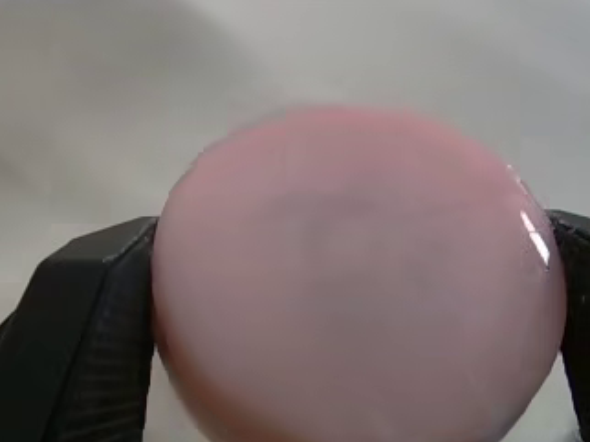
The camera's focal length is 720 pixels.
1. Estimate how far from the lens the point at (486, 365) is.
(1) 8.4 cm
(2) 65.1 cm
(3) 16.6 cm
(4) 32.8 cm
1
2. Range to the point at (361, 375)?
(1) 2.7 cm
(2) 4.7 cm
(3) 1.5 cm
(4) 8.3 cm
4
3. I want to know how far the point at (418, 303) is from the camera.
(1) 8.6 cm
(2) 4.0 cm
1
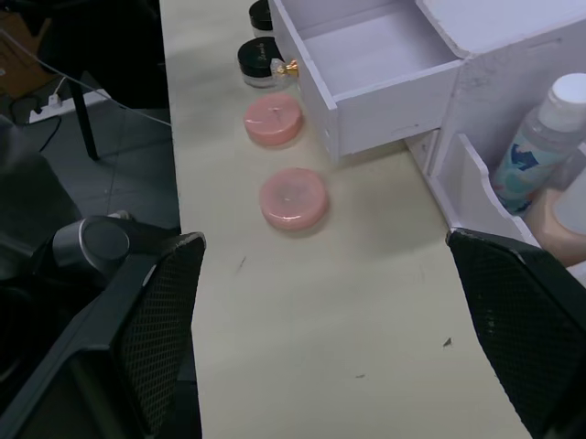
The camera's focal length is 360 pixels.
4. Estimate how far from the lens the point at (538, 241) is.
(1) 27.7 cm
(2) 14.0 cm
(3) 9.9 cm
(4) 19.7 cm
4
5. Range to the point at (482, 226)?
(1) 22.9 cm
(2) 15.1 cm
1
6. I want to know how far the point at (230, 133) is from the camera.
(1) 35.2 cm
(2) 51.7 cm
1
